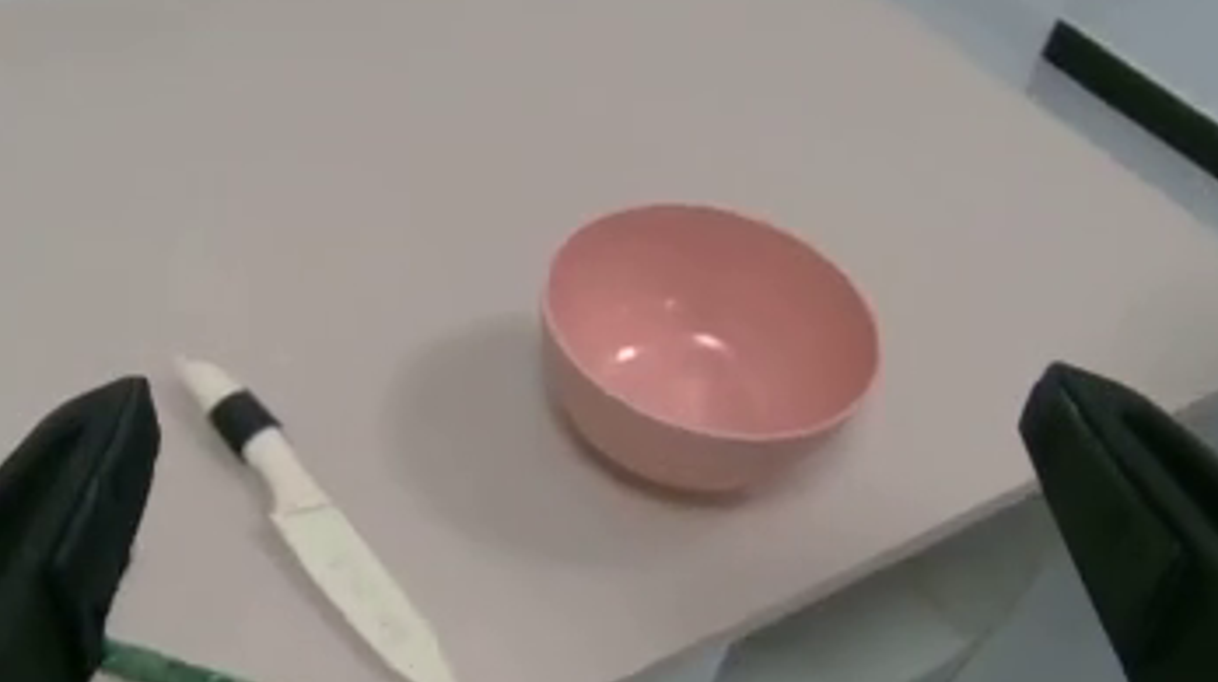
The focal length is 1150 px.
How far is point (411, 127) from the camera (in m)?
0.689
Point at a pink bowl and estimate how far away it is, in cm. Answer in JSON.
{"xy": [712, 337], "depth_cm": 56.7}
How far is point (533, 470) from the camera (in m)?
0.523
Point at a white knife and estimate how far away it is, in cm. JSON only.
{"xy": [316, 529], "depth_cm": 47.5}
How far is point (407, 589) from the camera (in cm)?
47.2
